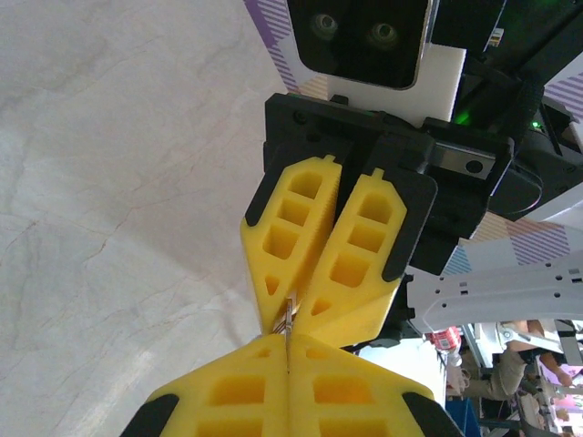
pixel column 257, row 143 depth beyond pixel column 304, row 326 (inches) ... 16.5
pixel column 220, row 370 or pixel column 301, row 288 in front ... pixel column 220, row 370
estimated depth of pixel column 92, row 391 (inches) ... 10.6
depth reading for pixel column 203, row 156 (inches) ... 16.8
